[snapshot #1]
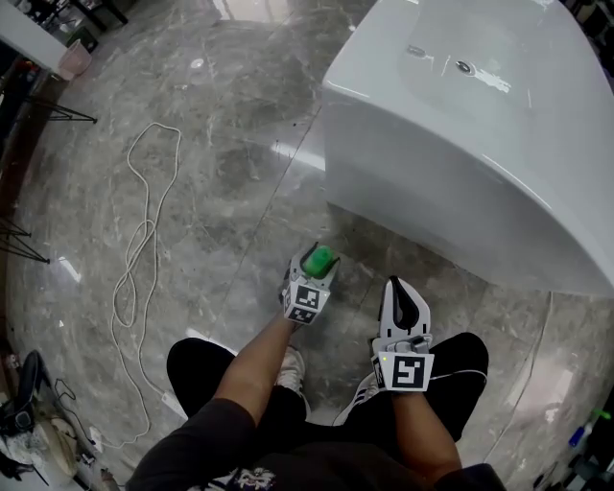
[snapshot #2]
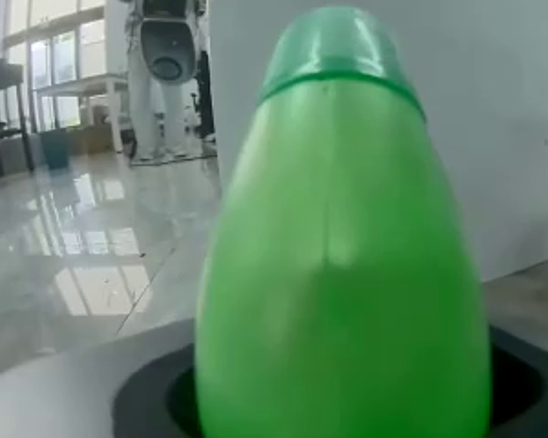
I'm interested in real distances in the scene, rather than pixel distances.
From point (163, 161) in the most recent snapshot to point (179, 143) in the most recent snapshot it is 0.23 m.
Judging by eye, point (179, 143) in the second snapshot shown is 1.82 m from the camera.
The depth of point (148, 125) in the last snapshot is 1.72 m.
